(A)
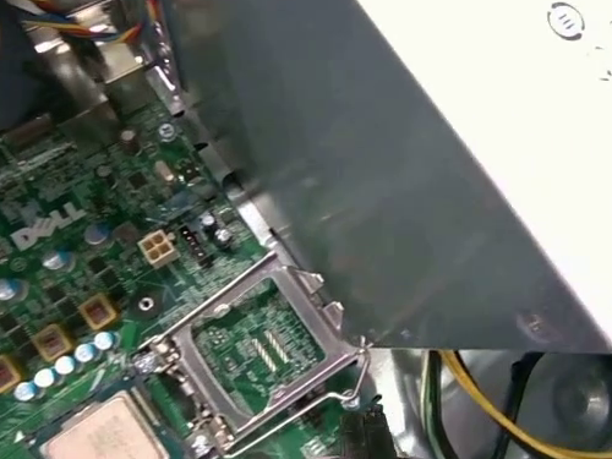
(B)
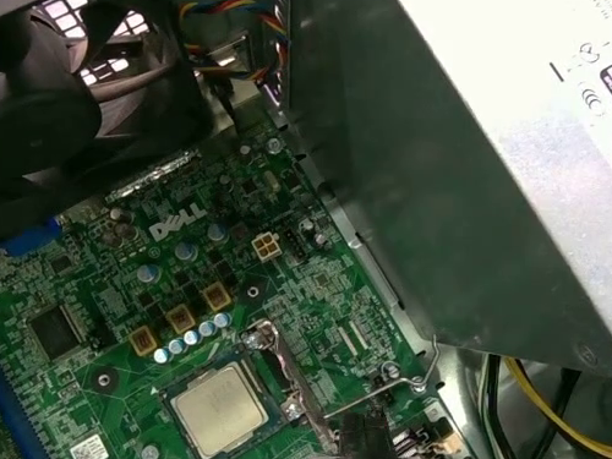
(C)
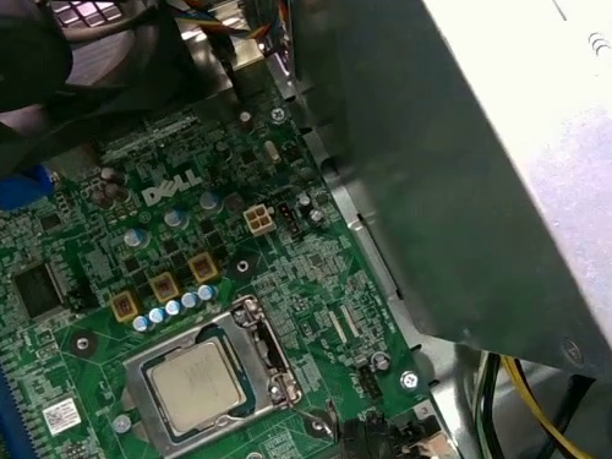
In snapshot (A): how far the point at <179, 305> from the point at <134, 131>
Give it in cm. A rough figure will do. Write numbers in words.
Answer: seven centimetres
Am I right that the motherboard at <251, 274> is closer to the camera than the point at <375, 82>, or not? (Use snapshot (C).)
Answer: nope
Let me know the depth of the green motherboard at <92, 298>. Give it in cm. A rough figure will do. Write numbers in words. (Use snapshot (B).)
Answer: twenty-two centimetres
